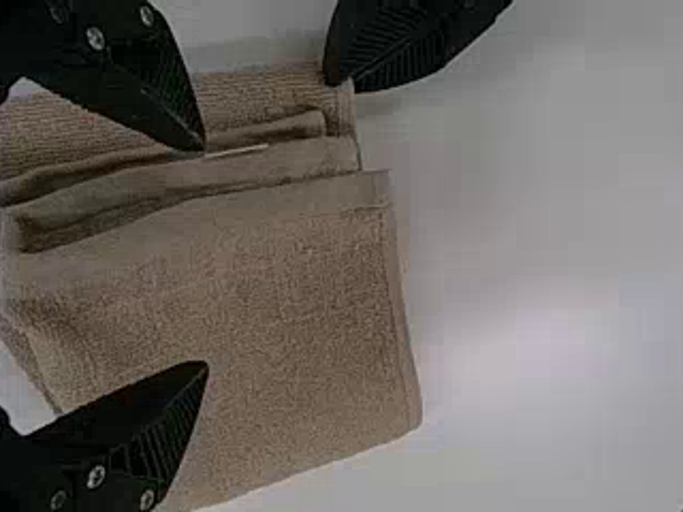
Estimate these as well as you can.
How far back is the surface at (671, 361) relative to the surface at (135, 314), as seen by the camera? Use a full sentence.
Depth-wise, the surface at (671, 361) exceeds the surface at (135, 314) by 14.7 centimeters.

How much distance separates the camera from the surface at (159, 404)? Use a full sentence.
The depth of the surface at (159, 404) is 14.5 centimeters.

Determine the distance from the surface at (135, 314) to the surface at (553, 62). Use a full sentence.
Measured in 3D, the distance from the surface at (135, 314) to the surface at (553, 62) is 27.3 centimeters.

